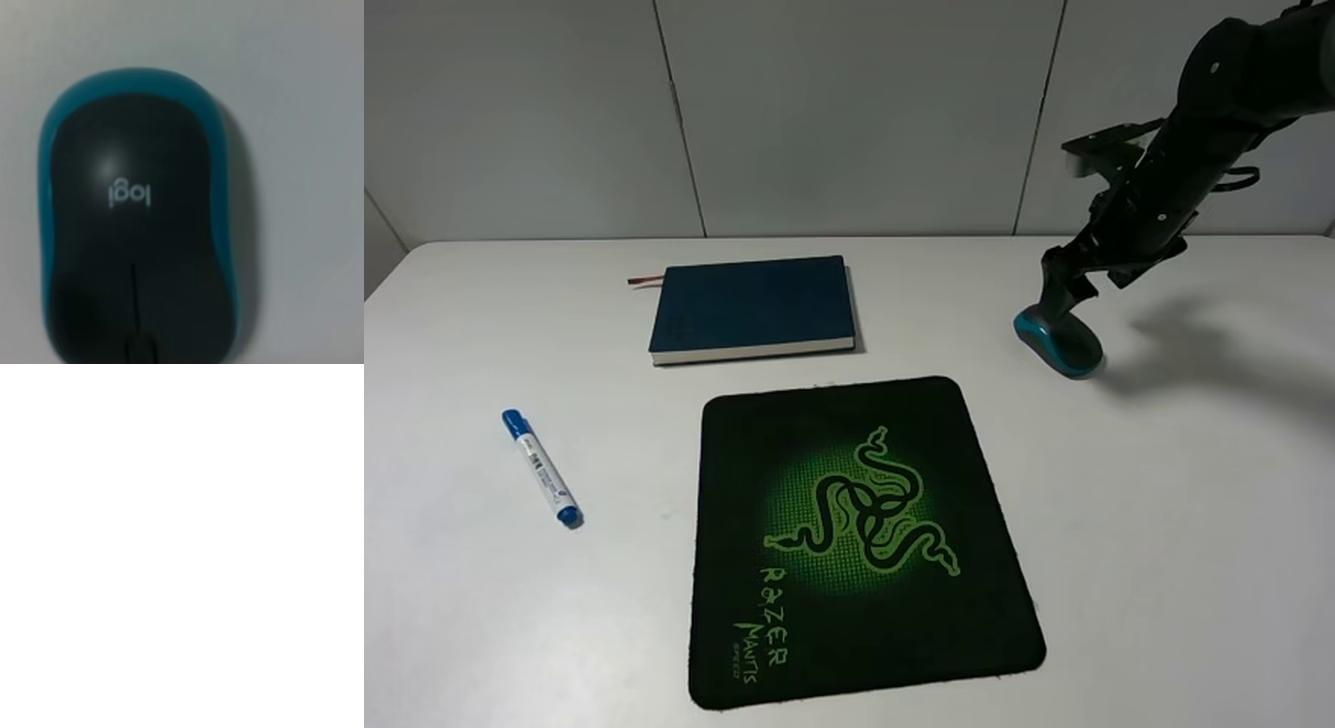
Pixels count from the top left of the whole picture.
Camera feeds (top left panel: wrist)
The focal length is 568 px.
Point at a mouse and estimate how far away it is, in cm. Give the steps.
Location: (138, 224)
Opposite edges: (40, 230), (229, 223)
Size in the image = √((229 - 40)² + (230 - 223)²) = 189 px
Actual size ≈ 5.0 cm
Distance from the camera = focal length × actual size / size in the image = 568 × 5.0 / 189 = 15.0 cm
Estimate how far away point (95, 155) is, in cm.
14.2
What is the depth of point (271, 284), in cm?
18.5
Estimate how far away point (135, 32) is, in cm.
17.7
